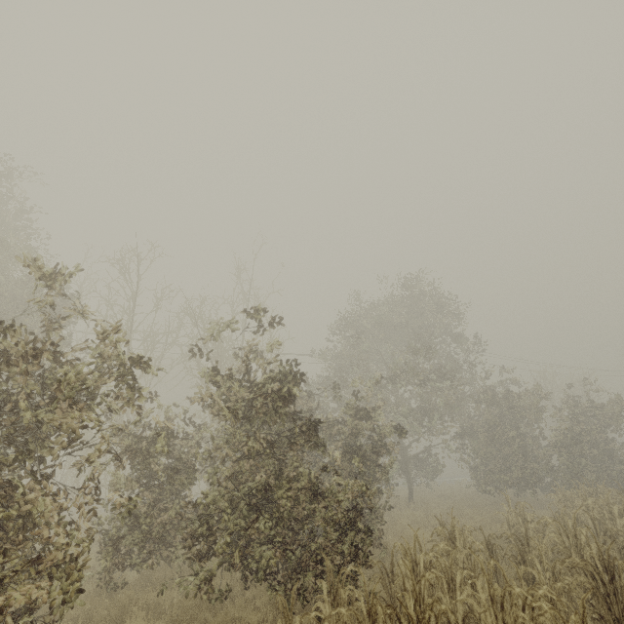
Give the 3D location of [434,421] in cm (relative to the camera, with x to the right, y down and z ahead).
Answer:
(639, 573, 1630)

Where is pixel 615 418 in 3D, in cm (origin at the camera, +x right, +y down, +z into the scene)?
(1600, 562, 1644)

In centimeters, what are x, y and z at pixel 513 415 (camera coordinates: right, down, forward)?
(1147, 592, 1778)

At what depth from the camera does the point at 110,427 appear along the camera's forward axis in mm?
4895

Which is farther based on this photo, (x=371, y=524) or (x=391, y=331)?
(x=391, y=331)

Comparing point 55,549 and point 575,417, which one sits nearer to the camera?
point 55,549

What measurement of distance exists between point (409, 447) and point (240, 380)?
15831 mm

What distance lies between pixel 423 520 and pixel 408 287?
39.8 feet

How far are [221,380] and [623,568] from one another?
7304 millimetres

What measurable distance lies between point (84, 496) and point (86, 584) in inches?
223

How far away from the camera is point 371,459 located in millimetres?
10281

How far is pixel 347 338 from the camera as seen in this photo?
19438mm

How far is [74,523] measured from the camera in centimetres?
481

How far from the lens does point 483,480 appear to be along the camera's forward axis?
58.0 ft

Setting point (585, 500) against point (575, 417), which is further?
point (575, 417)

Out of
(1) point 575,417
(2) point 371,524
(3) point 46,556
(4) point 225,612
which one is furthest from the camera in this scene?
(1) point 575,417

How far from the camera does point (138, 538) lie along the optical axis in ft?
23.5

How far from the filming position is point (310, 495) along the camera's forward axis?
6699 millimetres

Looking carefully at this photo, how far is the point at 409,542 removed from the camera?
10922 millimetres

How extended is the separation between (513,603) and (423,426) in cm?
1405

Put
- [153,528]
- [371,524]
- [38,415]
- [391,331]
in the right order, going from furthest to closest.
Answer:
[391,331] → [371,524] → [153,528] → [38,415]

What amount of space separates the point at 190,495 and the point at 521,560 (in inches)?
340

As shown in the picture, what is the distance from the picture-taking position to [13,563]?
12.6ft
